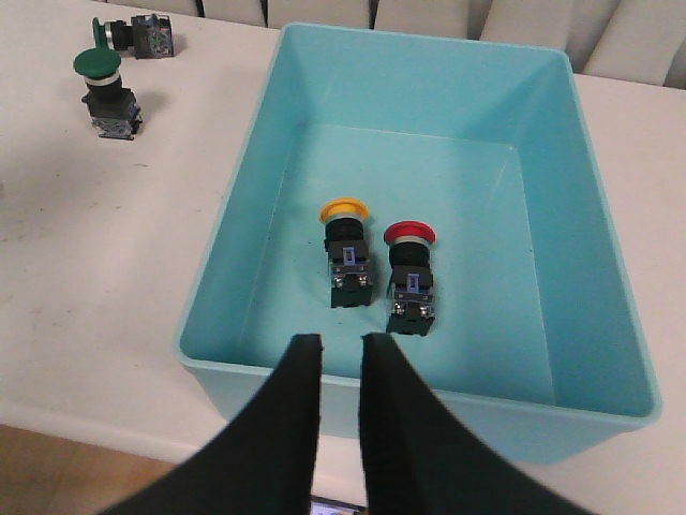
### What's the camera depth reading for the spot at pixel (69,371) in centimeters? Format: JSON
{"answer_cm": 35.7}

### What distance separates the spot at pixel (367,192) from the camera in centimeters? Format: JSON
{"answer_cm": 46.3}

### What depth would a depth sensor at the camera report for the spot at pixel (610,347) in centimeters? Format: JSON
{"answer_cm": 29.5}

